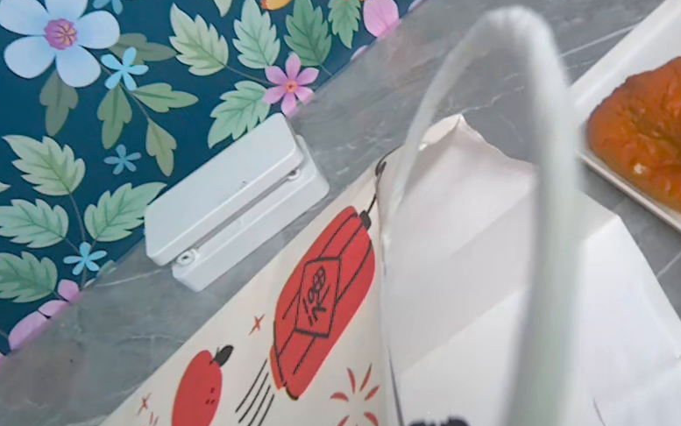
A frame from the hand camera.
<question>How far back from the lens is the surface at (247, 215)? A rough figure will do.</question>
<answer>0.51 m</answer>
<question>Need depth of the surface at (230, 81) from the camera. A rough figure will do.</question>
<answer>0.61 m</answer>
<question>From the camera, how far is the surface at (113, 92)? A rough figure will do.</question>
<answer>0.58 m</answer>
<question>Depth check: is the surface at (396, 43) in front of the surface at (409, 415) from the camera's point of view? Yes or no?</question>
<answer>no</answer>
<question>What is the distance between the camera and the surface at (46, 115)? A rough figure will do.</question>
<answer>0.57 m</answer>
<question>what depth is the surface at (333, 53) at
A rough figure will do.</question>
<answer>0.64 m</answer>
